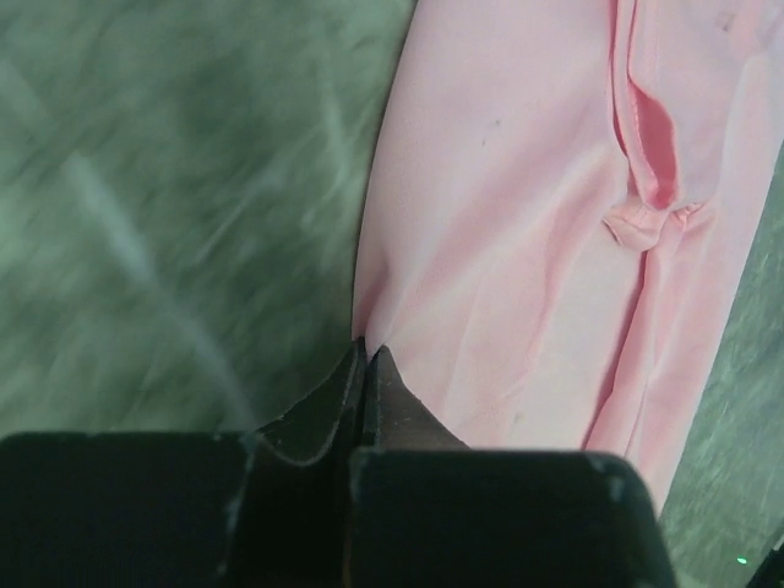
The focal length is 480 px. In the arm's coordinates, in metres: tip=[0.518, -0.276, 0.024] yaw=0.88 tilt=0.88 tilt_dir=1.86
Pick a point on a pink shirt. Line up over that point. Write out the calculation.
Pink shirt: at (576, 156)
Where the gripper would land: (361, 349)
Error right in the picture ≈ 0.093 m
Error up in the picture ≈ 0.065 m
Picture right, in the arm's axes = (cos(yaw), sin(yaw)) = (cos(0.88), sin(0.88)) = (0.637, 0.771)
Picture up, in the arm's axes = (-sin(yaw), cos(yaw)) = (-0.771, 0.637)
Move = error right × picture right + error up × picture up = 0.093 × (0.637, 0.771) + 0.065 × (-0.771, 0.637) = (0.009, 0.113) m
New position = tip + move = (0.518, -0.276) + (0.009, 0.113) = (0.527, -0.163) m
Length of the move = √(0.009² + 0.113²) = 0.113 m
Already lined up (within 0.02 m)? 0.113 ≥ 0.02, so no
